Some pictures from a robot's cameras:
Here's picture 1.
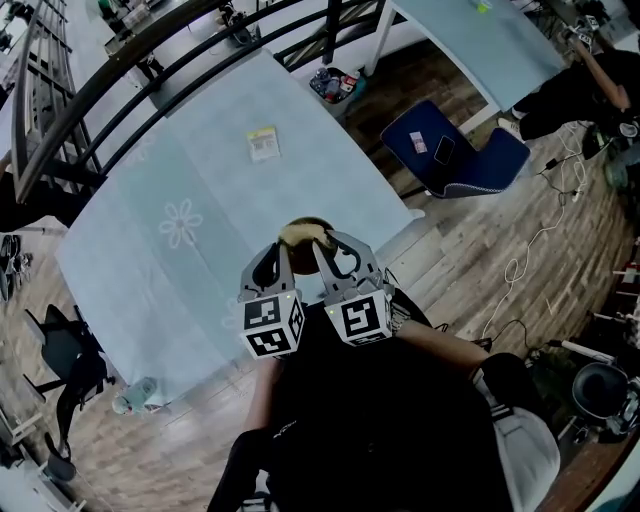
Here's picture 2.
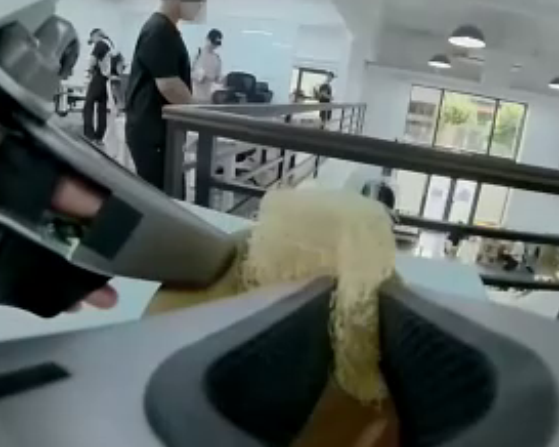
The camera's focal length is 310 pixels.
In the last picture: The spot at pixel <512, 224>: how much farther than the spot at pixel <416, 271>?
181.7 inches
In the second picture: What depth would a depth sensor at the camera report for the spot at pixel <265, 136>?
38.0 inches
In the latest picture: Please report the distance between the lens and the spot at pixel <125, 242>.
4.3 inches
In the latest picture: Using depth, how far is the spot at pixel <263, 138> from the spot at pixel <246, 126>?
2.7 inches
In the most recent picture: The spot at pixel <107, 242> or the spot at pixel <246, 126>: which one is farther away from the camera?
the spot at pixel <246, 126>
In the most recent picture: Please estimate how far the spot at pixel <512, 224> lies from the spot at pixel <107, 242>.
278.5 inches
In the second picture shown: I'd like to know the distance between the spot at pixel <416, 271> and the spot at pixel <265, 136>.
23.7 inches
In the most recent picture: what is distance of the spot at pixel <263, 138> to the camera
38.3 inches
